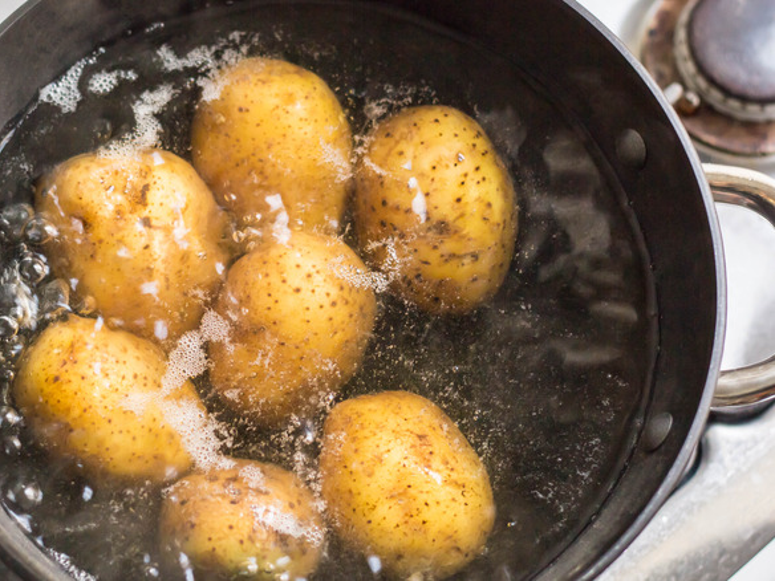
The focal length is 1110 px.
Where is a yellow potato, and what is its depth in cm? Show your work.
Position in the image: (437, 210)
Edges: (413, 109), (461, 311)
Apparent size = sqrt((461 - 413)^2 + (311 - 109)^2) = 208 px
Actual size ≈ 7.2 cm
Distance = focal length * actual size / apparent size = 1110 * 7.2 / 208 = 38.4 cm
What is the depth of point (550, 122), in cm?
40.5
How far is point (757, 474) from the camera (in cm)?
42.5
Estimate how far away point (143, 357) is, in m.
0.376
